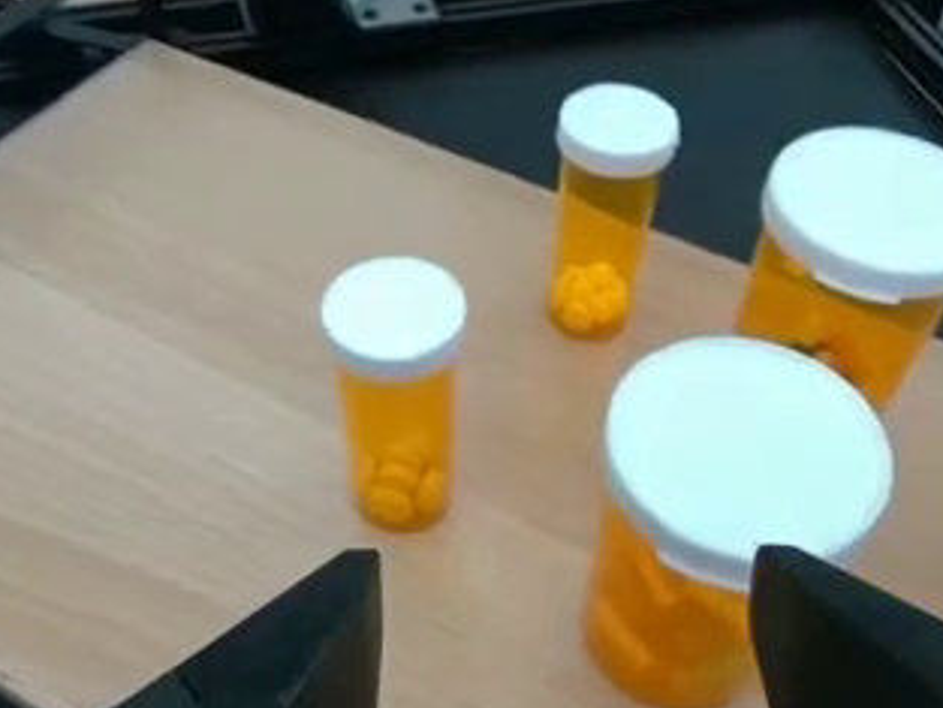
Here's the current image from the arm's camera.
**Question:** Not the length, the width: how wide is the small orange bottle seen at (396, 302) (m)? No need to be exact. Tell me briefly.
**Answer:** Looks like 0.02 m.

